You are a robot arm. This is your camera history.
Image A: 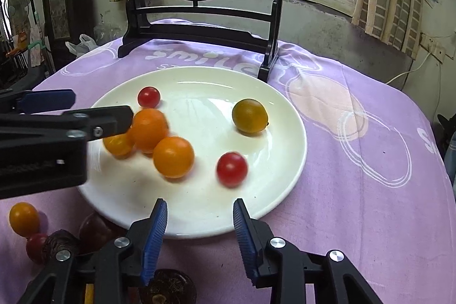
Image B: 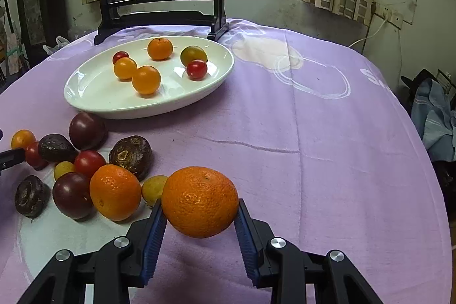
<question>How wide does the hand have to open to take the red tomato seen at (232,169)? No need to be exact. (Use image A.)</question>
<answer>around 0.03m</answer>
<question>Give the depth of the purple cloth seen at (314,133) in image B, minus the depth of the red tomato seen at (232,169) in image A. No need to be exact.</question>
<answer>0.04m</answer>
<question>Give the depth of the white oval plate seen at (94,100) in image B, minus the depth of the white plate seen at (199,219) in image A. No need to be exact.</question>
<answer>0.10m</answer>
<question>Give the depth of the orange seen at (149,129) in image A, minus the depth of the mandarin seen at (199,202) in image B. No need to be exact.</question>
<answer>0.09m</answer>
